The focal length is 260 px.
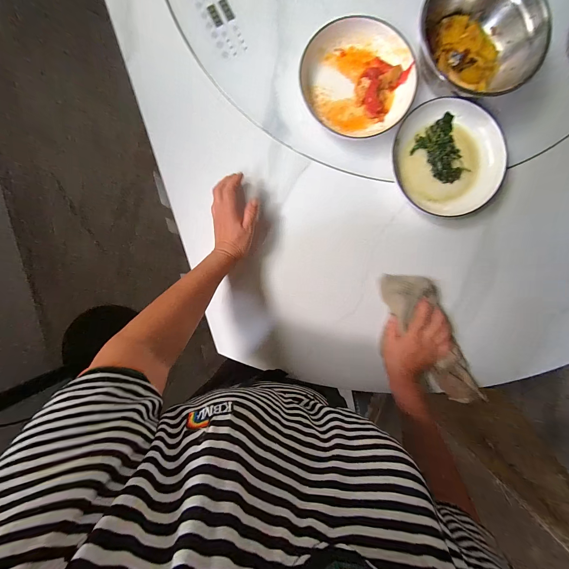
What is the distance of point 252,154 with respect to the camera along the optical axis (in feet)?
1.585

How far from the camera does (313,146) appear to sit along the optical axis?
46.9 centimetres

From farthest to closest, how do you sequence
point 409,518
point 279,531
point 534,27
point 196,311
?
point 534,27, point 196,311, point 409,518, point 279,531

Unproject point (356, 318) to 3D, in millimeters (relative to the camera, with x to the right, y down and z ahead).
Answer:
(136, 65, 488)

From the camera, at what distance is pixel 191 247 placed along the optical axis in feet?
1.585

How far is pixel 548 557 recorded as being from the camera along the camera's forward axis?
0.448 metres

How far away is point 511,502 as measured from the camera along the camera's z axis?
491mm

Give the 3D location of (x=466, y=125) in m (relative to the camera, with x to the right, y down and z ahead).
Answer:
(0.337, -0.295, 0.477)

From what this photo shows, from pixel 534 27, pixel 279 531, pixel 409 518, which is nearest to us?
pixel 279 531

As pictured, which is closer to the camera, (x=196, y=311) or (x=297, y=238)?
(x=196, y=311)

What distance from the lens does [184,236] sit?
479 millimetres

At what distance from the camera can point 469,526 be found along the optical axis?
279mm

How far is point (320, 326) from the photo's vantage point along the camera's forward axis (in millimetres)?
495

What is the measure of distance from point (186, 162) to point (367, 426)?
19.62 inches

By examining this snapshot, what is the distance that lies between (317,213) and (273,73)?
0.894 feet

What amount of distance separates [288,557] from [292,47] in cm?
68.1

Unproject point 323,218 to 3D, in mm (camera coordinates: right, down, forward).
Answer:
(74, -125, 492)

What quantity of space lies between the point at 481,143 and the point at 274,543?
0.638m

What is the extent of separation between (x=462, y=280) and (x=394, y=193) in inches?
8.68

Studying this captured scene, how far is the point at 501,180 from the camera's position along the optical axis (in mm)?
457

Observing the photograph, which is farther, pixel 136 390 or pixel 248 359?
pixel 248 359

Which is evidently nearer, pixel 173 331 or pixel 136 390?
pixel 136 390

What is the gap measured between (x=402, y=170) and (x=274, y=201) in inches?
9.66
